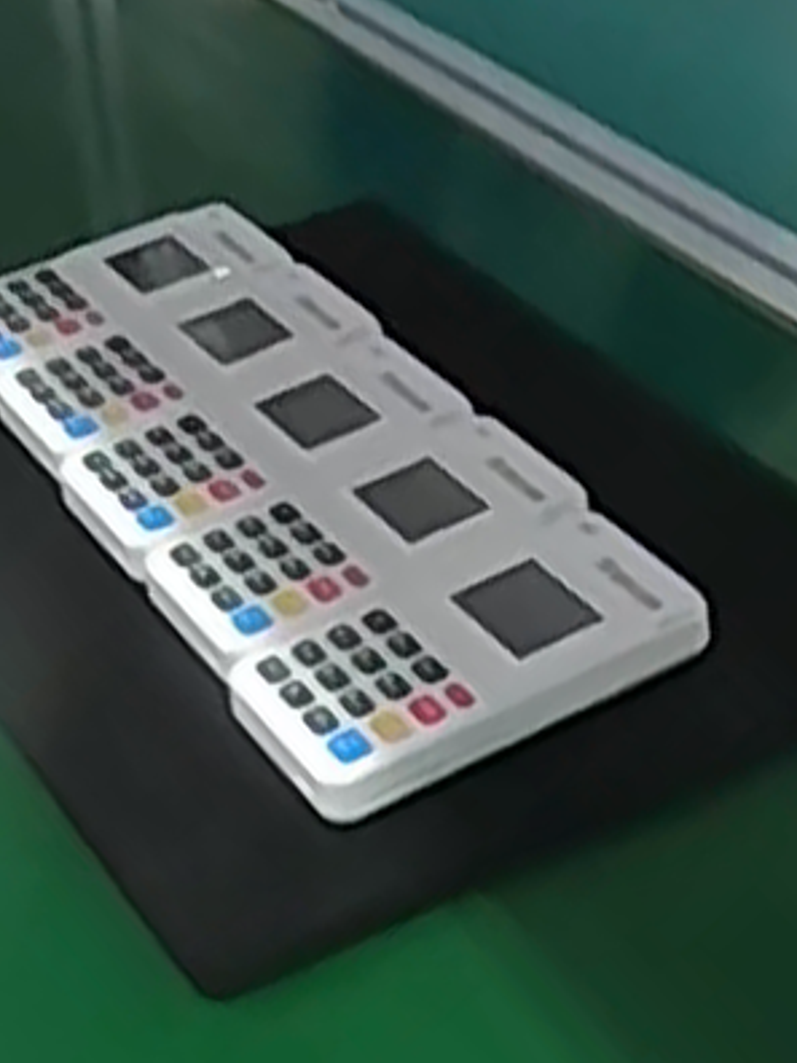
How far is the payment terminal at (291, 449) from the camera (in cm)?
61.8
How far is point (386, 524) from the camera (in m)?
0.569
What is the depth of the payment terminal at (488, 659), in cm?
53.3
